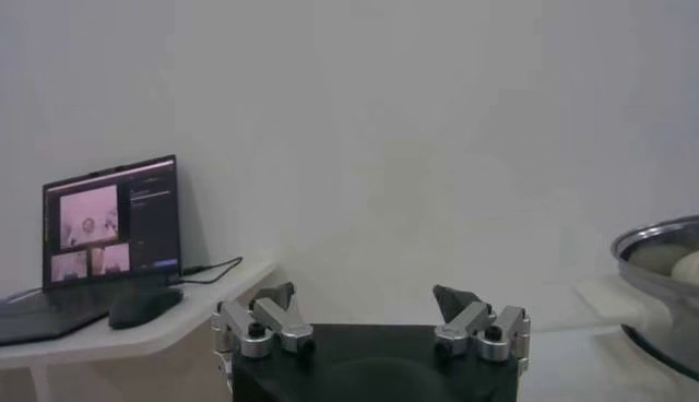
- the spot at pixel 381,235 distance from lens: 70.3 centimetres
- the spot at pixel 603,328 depth (from camera): 61.2 centimetres
- Distance (the spot at pixel 626,362, the spot at pixel 555,320): 35.4 centimetres
- camera-to-spot at pixel 555,320 distance: 64.2 centimetres
